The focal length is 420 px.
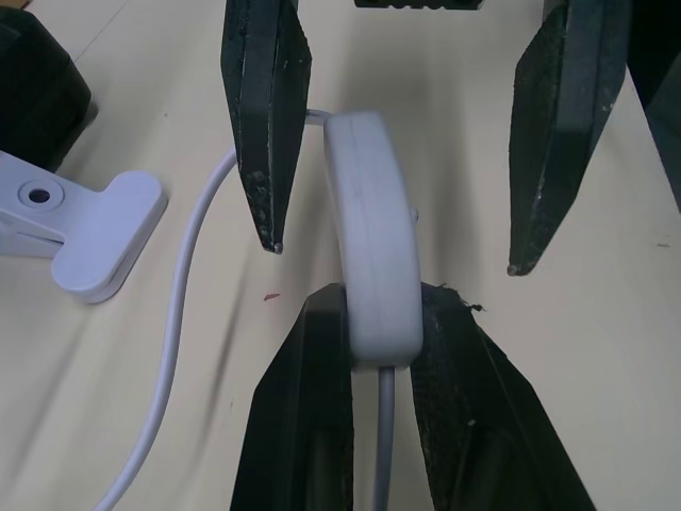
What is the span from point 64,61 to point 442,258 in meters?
0.26

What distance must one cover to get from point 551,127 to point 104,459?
17.9 centimetres

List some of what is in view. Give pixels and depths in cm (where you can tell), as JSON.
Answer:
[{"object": "switch", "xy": [372, 256], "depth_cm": 7.7}, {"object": "cord", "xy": [177, 310]}]

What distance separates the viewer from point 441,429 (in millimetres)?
69

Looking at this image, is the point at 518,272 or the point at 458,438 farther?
the point at 518,272

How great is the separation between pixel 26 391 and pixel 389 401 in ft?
0.58

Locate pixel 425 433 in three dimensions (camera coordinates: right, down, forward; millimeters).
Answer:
(16, 33, 78)

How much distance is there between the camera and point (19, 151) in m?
0.23

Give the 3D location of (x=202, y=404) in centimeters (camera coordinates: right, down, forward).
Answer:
(-5.3, 5.6, 16.0)

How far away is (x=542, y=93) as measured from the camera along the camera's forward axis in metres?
0.09

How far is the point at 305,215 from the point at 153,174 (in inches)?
4.04

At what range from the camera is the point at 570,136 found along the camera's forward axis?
0.08 metres

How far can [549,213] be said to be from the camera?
8.4cm

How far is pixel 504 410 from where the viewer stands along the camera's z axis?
61 mm

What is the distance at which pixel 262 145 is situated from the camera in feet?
0.27

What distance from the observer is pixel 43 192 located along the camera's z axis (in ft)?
0.64

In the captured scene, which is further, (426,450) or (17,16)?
(17,16)

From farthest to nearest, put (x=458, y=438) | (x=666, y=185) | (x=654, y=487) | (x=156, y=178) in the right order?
(x=156, y=178) > (x=666, y=185) > (x=654, y=487) > (x=458, y=438)
